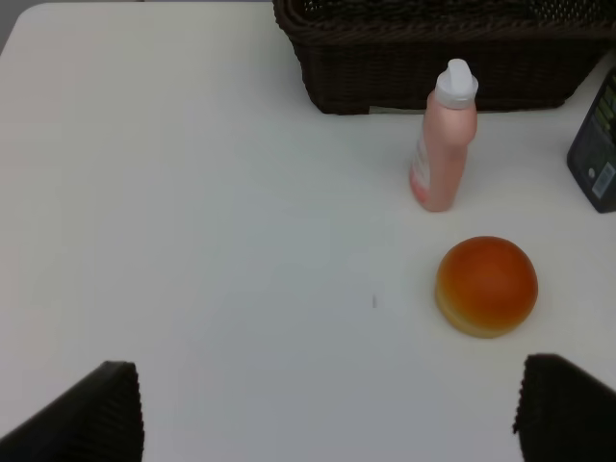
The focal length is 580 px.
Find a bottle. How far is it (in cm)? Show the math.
Location: (442, 144)
Edge pixels: (422, 129), (469, 141)
Apparent span = sqrt((469 - 422)**2 + (141 - 129)**2) = 49 px
Physical span ~ 3.6 cm
Depth = focal length * physical span / apparent span = 580 * 3.6 / 49 = 42.6 cm
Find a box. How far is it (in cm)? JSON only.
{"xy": [596, 155], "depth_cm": 46.2}
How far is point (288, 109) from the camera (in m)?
0.546
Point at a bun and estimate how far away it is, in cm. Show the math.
Location: (485, 286)
Edge pixels: (435, 287), (537, 287)
Apparent span = 537 - 435 = 102 px
Physical span ~ 6.6 cm
Depth = focal length * physical span / apparent span = 580 * 6.6 / 102 = 37.5 cm
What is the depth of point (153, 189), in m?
0.490
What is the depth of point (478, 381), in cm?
39.8
